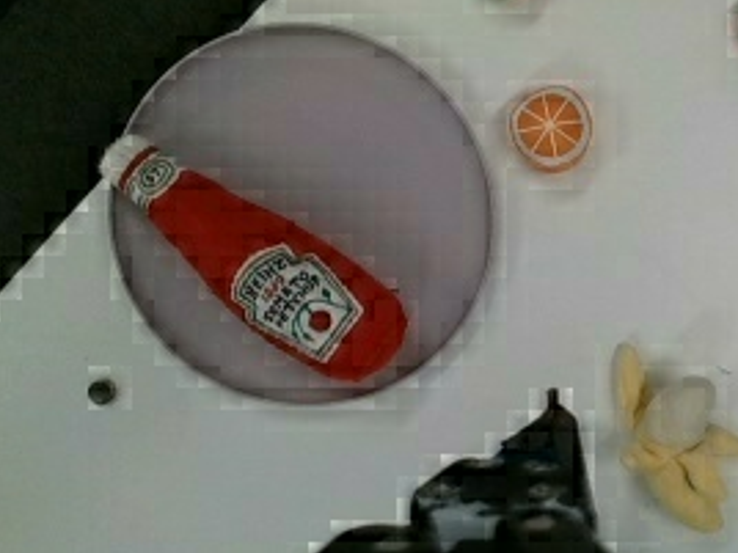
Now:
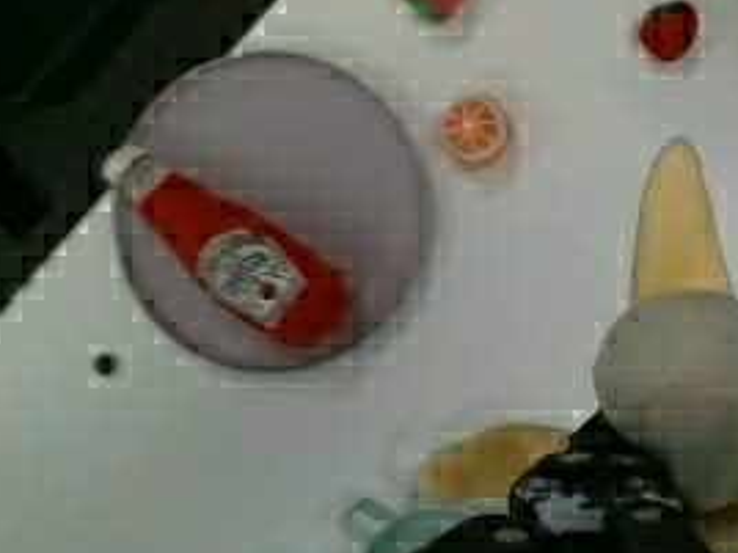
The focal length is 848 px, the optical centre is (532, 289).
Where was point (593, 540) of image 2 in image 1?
on the gripper
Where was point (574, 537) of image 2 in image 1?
on the gripper
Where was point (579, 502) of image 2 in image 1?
on the gripper
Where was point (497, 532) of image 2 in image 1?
on the gripper
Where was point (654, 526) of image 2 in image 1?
on the gripper
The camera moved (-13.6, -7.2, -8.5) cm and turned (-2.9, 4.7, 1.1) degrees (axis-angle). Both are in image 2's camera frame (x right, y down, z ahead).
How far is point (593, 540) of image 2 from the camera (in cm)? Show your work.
Same point in image 1: it moves with the camera, so can't triangulate
Depth ≈ 10.7 cm
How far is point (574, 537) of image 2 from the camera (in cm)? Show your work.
Same point in image 1: it moves with the camera, so can't triangulate
Depth ≈ 11.0 cm
